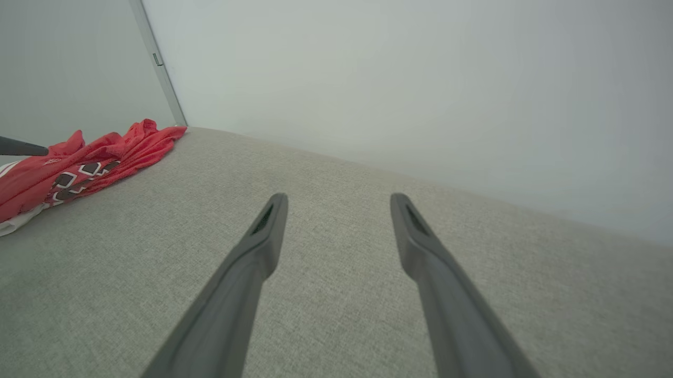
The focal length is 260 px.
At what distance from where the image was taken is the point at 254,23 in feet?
1.76

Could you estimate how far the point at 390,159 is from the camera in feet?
1.70

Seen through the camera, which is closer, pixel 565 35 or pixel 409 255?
pixel 409 255

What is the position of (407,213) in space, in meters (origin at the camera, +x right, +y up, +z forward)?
(0.026, -0.010, 0.092)

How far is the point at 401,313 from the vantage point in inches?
6.86

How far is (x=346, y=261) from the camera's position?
213mm

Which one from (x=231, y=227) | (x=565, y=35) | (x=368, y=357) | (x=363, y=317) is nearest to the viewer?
(x=368, y=357)

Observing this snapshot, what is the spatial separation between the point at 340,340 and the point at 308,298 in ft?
0.12

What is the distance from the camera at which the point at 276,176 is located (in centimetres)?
33.7

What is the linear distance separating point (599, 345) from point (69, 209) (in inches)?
20.11

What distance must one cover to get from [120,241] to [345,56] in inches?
17.07

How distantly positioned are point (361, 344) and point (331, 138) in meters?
0.46

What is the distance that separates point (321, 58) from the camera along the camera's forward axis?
19.45 inches

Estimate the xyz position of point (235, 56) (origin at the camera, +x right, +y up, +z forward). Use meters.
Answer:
(-0.239, 0.313, 0.610)

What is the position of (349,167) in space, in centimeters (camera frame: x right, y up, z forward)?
(2.2, 2.7, 37.0)

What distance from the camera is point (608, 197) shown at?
0.36 m

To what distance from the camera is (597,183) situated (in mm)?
358

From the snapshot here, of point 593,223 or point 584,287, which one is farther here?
point 593,223

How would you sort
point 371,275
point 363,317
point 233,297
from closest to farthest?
point 233,297 < point 363,317 < point 371,275

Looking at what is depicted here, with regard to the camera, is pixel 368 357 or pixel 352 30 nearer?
pixel 368 357

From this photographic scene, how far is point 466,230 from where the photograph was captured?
24.4 centimetres

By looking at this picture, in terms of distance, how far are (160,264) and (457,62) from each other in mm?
452

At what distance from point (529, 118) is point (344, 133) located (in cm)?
32.1
